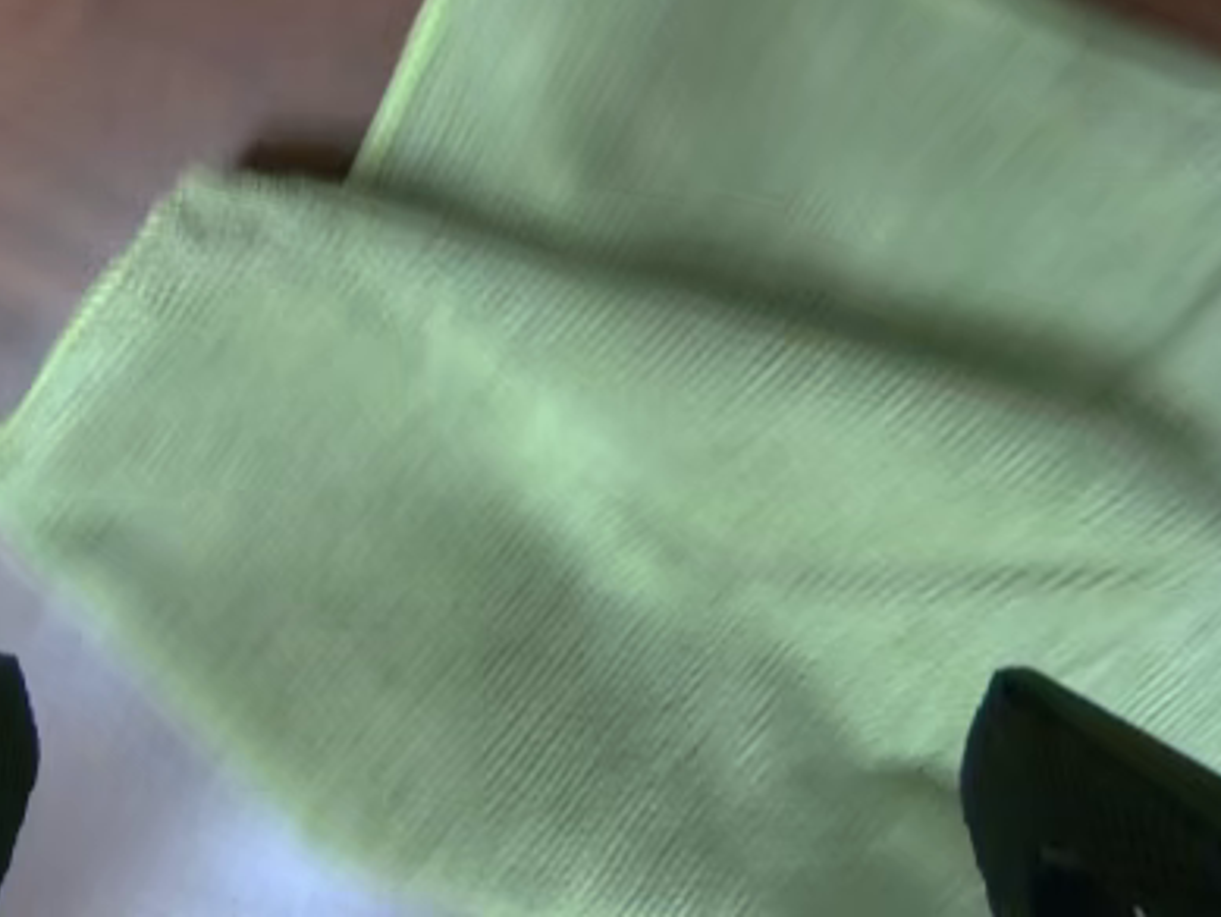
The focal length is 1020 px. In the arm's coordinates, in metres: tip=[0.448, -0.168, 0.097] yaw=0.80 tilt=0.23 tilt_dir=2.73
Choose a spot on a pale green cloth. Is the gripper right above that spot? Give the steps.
Pale green cloth: at (855, 347)
Going straight down, the gripper lands at: (532, 403)
Error right in the picture ≈ 0.057 m
Error up in the picture ≈ 0.014 m
Picture right, in the arm's axes = (cos(yaw), sin(yaw)) = (cos(0.80), sin(0.80)) = (0.697, 0.717)
Picture up, in the arm's axes = (-sin(yaw), cos(yaw)) = (-0.717, 0.697)
Move = error right · picture right + error up · picture up = 0.057 · (0.697, 0.717) + 0.014 · (-0.717, 0.697) = (0.030, 0.051) m
Target = tip + move = (0.448, -0.168) + (0.030, 0.051) = (0.478, -0.117) m
Distance to move = √(0.030² + 0.051²) = 0.059 m
Lined up (within 0.02 m)? 0.059 ≥ 0.02, so no
